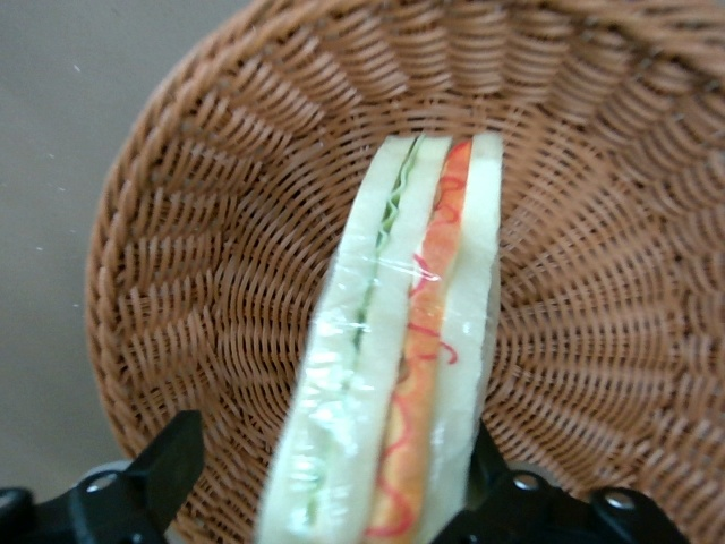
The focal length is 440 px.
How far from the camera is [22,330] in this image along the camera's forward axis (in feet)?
0.854

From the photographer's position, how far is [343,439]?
109 millimetres

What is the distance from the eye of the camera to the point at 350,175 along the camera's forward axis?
0.195 metres

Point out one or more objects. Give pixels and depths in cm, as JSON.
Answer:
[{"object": "basket", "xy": [205, 227], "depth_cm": 20.3}, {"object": "sandwich", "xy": [398, 374], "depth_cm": 11.4}]

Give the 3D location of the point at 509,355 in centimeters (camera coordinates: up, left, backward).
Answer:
(-3.6, -6.7, -20.4)

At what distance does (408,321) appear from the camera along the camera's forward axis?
0.393 ft

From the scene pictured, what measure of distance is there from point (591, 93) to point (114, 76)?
21.6 cm

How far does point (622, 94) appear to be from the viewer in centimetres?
15.2

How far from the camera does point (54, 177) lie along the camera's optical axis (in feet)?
0.766

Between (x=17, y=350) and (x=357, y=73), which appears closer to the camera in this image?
(x=357, y=73)

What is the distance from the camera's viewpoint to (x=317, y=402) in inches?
4.47

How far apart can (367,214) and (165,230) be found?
0.326 feet

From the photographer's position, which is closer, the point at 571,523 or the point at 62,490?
the point at 571,523

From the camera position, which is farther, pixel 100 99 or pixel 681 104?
pixel 100 99

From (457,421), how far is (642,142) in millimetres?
128

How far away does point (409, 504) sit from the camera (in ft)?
0.345

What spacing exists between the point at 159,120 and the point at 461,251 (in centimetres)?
11.9

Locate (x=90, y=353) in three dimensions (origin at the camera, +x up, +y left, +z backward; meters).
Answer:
(-0.033, 0.121, -0.192)
